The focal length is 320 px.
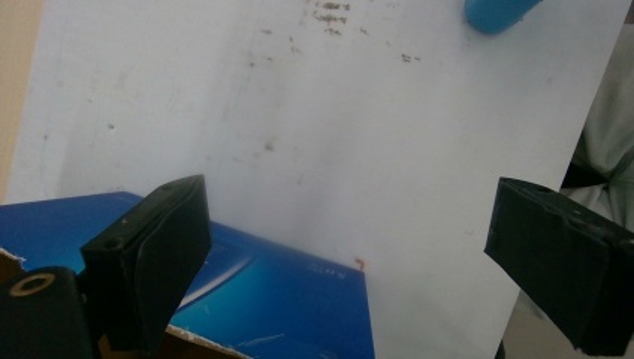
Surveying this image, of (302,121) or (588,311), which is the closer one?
(588,311)

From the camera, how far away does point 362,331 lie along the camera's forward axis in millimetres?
196

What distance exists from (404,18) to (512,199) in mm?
246

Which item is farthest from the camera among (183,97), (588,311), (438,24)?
(183,97)

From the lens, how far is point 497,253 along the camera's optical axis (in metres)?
0.089

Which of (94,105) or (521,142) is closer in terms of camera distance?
(521,142)

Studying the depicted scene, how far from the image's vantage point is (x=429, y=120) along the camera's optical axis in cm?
28.3

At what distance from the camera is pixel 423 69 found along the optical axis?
28.0cm

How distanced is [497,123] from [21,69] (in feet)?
1.463

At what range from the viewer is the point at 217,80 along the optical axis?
296 millimetres

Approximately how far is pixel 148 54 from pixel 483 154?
12.50 inches

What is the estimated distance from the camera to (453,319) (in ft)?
0.968

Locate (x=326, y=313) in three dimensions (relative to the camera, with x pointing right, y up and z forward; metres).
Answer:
(0.007, -0.085, 0.205)

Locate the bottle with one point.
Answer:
(497, 14)

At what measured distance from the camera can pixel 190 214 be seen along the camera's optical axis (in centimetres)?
8.4

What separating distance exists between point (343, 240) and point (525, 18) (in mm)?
246

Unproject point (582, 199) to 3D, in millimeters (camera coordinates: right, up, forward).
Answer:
(362, -28, 435)

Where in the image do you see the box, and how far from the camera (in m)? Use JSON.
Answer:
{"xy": [284, 298], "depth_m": 0.207}

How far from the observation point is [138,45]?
300mm
